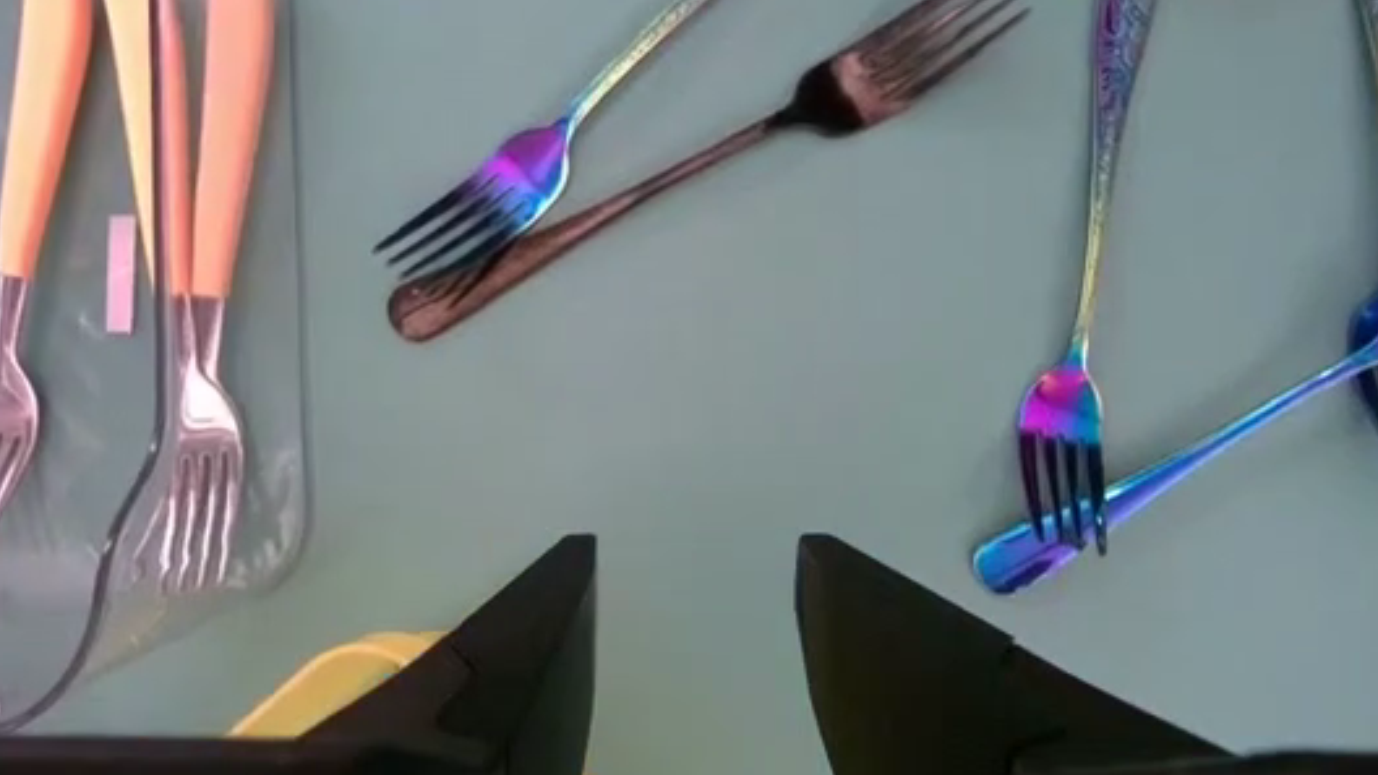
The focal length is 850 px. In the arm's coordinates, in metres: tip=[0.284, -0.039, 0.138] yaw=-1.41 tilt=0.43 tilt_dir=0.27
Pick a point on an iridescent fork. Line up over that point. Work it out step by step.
Iridescent fork: pixel (554, 134)
Where the gripper would land: (676, 521)
Error right in the image ≈ -0.036 m
Error up in the image ≈ 0.119 m
Image right, in the arm's axes = (cos(yaw), sin(yaw)) = (cos(-1.41), sin(-1.41)) = (0.160, -0.987)
Image up, in the arm's axes = (-sin(yaw), cos(yaw)) = (0.987, 0.160)
Move = error right · image right + error up · image up = -0.036 · (0.160, -0.987) + 0.119 · (0.987, 0.160) = (0.112, 0.055) m
Target = tip + move = (0.284, -0.039) + (0.112, 0.055) = (0.396, 0.016) m
Distance to move = √(0.112² + 0.055²) = 0.125 m
Lined up before the move (within 0.02 m)? 0.125 ≥ 0.02, so no
